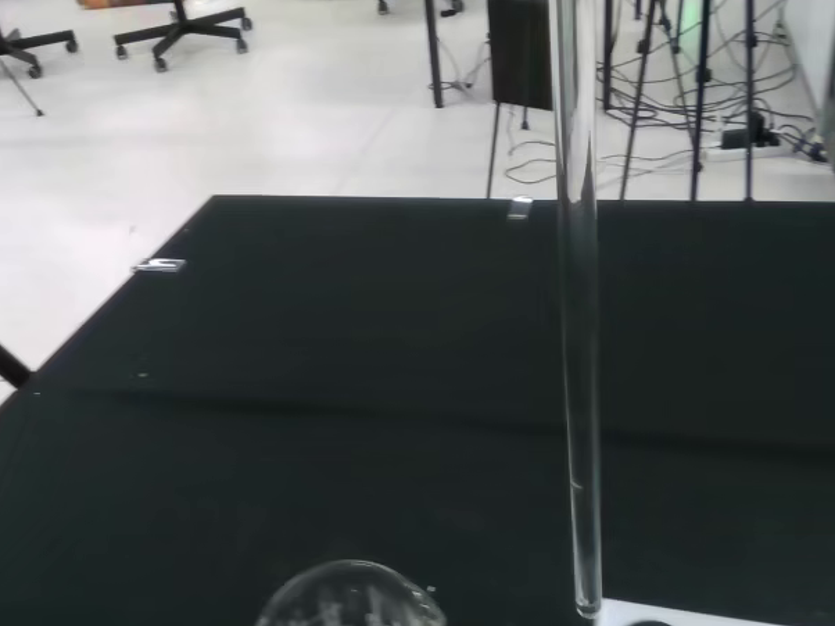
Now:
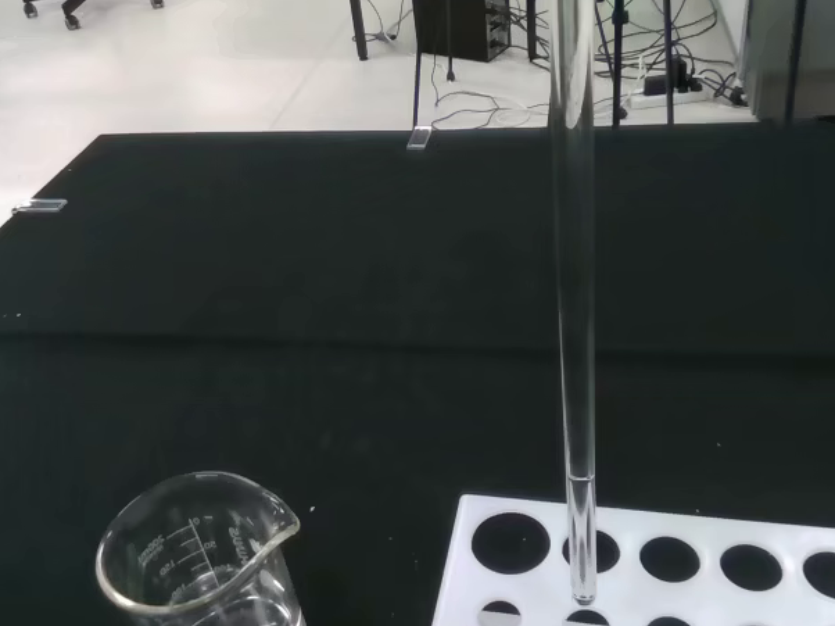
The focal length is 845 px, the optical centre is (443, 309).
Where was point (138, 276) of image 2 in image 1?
[254, 340]
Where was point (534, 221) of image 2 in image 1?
[638, 298]
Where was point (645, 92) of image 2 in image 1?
[723, 145]
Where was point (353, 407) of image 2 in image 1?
[466, 484]
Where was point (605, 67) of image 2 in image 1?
[682, 119]
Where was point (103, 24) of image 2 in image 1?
[189, 67]
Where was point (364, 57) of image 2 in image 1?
[439, 105]
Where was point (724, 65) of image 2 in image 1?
[803, 120]
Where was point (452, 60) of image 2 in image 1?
[527, 109]
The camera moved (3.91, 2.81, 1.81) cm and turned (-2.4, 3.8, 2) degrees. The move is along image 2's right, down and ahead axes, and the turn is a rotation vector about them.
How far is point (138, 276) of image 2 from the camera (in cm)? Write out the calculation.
Match in image 1: (254, 340)
Lens distortion: small
Without the rotation = (254, 340) rotated by (2.4, -3.8, -2) degrees = (195, 312)
Disparity in x = 195 - 138 = 57 px
Pixels from centre = 195 - 443 = -248 px
Depth = (focal length × move right - pixels from centre × move ahead) / disparity = (845 × 3.91 - (-248) × 1.81) / 57 = (3303.95 - (-448.88)) / 57 = 3752.83 / 57 = 65.8 cm
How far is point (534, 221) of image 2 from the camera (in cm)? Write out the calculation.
Match in image 1: (638, 298)
Lens distortion: small
Without the rotation = (638, 298) rotated by (2.4, -3.8, -2) degrees = (579, 257)
Disparity in x = 579 - 534 = 45 px
Pixels from centre = 579 - 443 = 136 px
Depth = (focal length × move right - pixels from centre × move ahead) / disparity = (845 × 3.91 - 136 × 1.81) / 45 = (3303.95 - 246.16) / 45 = 3057.79 / 45 = 68.0 cm
